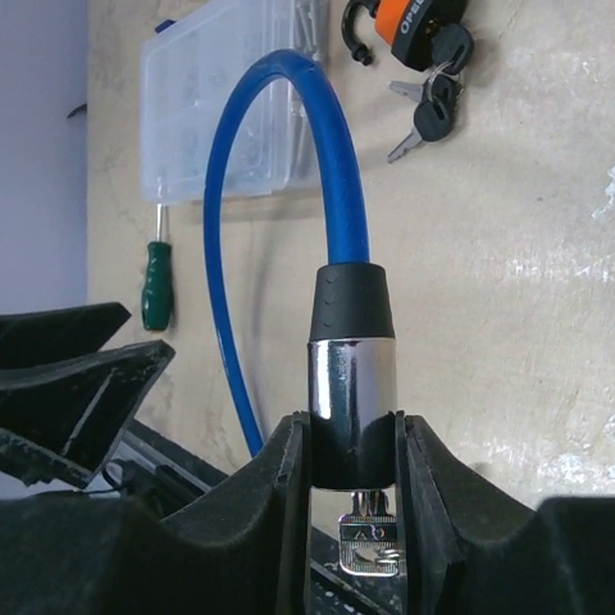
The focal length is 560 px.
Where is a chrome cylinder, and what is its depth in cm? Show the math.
Pixel: (352, 364)
Endpoints: (351, 338), (355, 490)
Size in pixels = √((355 − 351)² + (490 − 338)²) = 152 px
Real size ≈ 3.6 cm
Distance = focal length × real size ÷ size in pixels = 560 × 3.6 ÷ 152 = 13.3 cm
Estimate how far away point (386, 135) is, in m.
0.33
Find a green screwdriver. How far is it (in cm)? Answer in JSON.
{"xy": [156, 301], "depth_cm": 52.5}
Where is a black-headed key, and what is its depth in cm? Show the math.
Pixel: (451, 44)
Endpoints: (436, 64), (468, 32)
Size in pixels = √((468 − 436)² + (64 − 32)²) = 45 px
Real size ≈ 2.1 cm
Distance = focal length × real size ÷ size in pixels = 560 × 2.1 ÷ 45 = 26.1 cm
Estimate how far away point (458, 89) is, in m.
0.29
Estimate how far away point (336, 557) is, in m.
0.38
